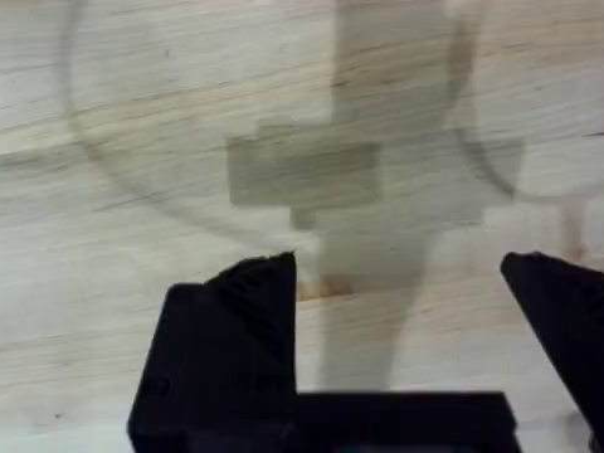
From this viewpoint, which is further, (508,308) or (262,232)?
(508,308)

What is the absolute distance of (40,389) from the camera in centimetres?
36.0

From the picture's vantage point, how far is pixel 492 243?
1.053 feet

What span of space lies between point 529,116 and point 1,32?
1.040ft

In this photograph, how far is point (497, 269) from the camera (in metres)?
0.329

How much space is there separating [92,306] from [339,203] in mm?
194

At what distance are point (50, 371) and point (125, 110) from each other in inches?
8.57

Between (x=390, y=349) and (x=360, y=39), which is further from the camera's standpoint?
(x=390, y=349)

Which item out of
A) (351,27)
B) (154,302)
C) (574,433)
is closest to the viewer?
(351,27)

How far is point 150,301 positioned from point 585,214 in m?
0.310

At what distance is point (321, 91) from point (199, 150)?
0.085m

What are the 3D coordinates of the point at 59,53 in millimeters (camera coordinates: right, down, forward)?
(-141, -101, 266)

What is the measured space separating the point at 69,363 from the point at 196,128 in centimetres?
21.2

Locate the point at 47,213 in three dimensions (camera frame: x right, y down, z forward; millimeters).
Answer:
(-170, -9, 304)

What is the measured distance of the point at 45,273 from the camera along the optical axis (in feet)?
1.053

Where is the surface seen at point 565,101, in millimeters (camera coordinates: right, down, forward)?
(162, -77, 285)

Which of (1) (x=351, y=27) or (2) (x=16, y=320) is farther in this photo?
(2) (x=16, y=320)

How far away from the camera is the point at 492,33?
0.880ft

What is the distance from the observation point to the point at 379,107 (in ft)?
0.928

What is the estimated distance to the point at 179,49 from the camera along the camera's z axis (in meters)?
0.267

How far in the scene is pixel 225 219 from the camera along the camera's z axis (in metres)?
0.309

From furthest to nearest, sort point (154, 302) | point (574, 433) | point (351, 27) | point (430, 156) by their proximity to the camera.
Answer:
point (574, 433), point (154, 302), point (430, 156), point (351, 27)

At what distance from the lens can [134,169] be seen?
29.4 cm
